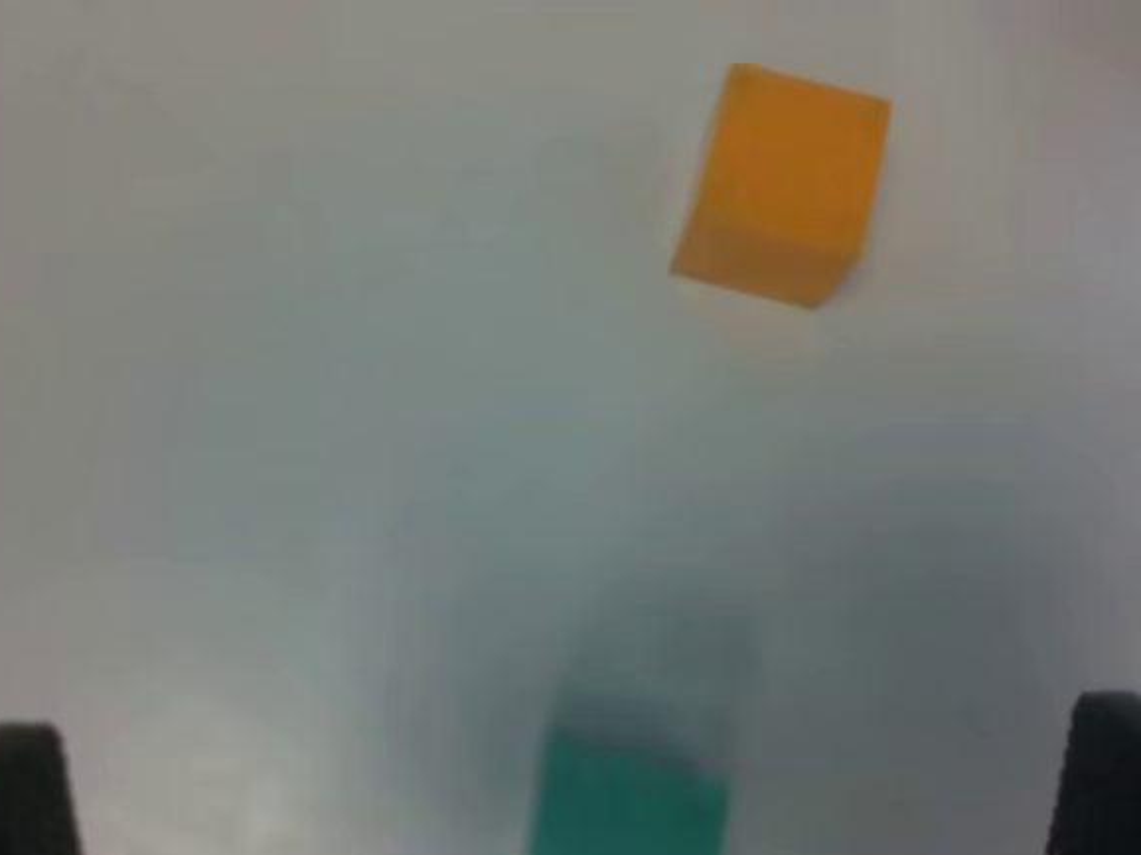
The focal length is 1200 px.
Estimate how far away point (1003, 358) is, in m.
0.32
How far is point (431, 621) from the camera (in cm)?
30.5
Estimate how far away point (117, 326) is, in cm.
31.8
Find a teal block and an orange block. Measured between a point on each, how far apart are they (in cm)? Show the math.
Teal block: pixel (628, 840), depth ≈ 26.0 cm
Orange block: pixel (786, 182), depth ≈ 28.4 cm
Offset in the image plane ≈ 15.3 cm
Depth offset = 28.4 - 26.0 = 2.4 cm
Straight-line distance = √(offset in the image plane² + depth offset²) = √(15.3² + 2.4²) = 15.5 cm
